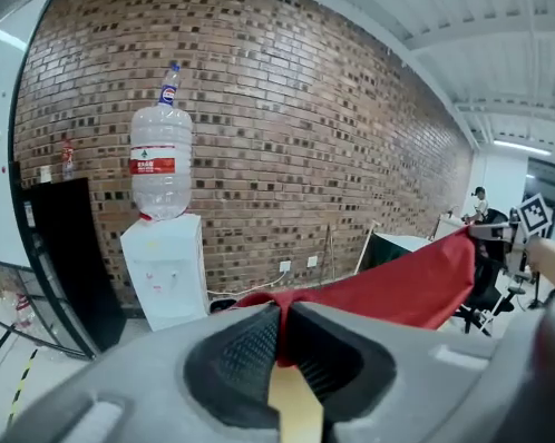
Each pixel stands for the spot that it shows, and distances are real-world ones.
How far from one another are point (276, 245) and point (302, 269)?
1.216 feet

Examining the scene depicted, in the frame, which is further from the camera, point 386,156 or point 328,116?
point 386,156

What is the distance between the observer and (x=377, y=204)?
4.845ft

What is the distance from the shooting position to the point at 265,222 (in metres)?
1.135

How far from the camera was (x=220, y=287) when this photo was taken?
3.867ft

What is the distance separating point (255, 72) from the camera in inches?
31.11

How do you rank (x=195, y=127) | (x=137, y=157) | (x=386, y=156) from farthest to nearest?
1. (x=386, y=156)
2. (x=195, y=127)
3. (x=137, y=157)

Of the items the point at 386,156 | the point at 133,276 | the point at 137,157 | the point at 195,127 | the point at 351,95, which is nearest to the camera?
the point at 137,157

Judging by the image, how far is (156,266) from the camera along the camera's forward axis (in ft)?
1.950

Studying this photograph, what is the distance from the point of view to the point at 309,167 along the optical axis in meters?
1.108

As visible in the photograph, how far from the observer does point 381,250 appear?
1.408 m

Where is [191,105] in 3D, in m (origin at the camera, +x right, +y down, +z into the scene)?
(-0.467, -0.622, 0.749)

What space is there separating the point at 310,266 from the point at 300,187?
0.703 m

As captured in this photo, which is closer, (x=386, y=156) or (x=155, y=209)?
(x=155, y=209)

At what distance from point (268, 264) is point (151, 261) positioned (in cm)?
81.9

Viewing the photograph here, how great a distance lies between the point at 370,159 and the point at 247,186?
3.461 feet

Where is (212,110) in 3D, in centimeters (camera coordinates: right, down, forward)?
(-36.0, -60.4, 79.7)

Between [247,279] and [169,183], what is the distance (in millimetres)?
902

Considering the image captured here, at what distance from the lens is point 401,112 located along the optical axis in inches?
48.89

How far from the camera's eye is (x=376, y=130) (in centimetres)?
120.1

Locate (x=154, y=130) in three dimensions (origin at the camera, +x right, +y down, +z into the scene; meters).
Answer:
(-0.447, -0.327, 0.494)

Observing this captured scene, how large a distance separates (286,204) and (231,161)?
0.455m

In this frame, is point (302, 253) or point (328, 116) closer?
point (328, 116)
